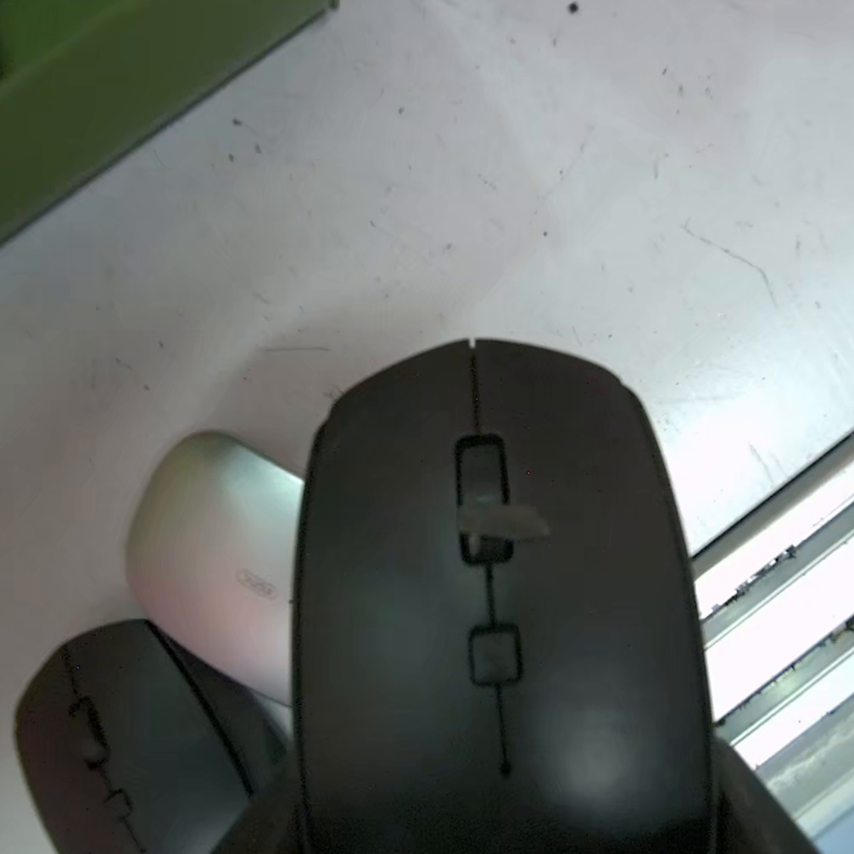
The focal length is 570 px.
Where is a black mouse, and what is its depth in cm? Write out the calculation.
Position in the image: (505, 711)
Edges: (295, 655), (702, 652)
Size in the image = √((702 - 295)² + (655 - 652)²) = 407 px
Real size ≈ 5.3 cm
Distance from the camera = focal length · real size / size in the image = 570 · 5.3 / 407 = 7.4 cm
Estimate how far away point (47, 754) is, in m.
0.153
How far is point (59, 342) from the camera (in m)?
0.165
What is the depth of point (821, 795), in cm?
18.4
